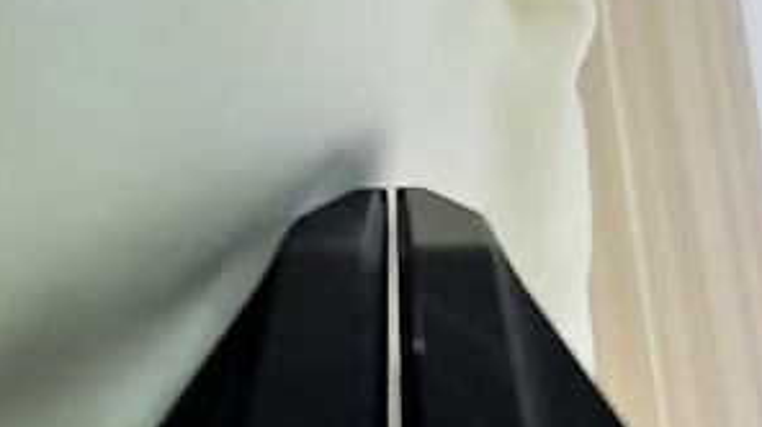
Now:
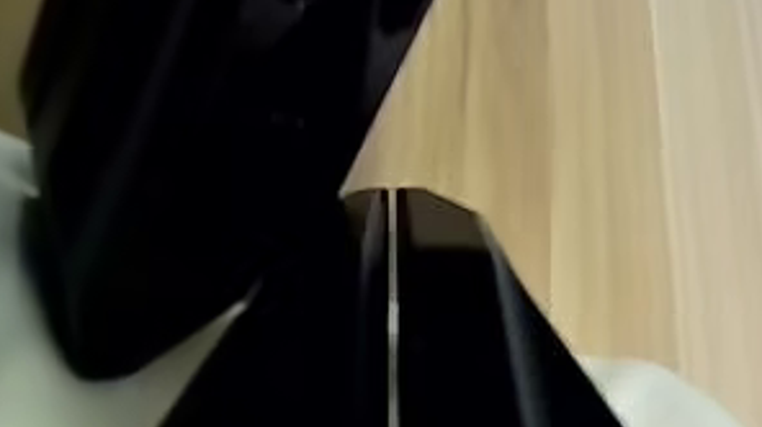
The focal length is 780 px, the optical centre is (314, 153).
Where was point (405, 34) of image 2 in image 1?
moved
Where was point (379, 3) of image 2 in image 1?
moved
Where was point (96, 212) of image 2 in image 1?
moved
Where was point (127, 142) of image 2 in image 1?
moved
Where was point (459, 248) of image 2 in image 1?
on the gripper
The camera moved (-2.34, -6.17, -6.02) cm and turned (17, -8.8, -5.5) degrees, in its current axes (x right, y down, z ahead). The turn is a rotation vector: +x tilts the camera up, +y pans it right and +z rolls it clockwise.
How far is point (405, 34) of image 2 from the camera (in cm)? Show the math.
In image 1: it moved, so can't triangulate
Estimated depth: about 8.0 cm
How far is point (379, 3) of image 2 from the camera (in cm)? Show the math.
In image 1: it moved, so can't triangulate
Estimated depth: about 7.5 cm
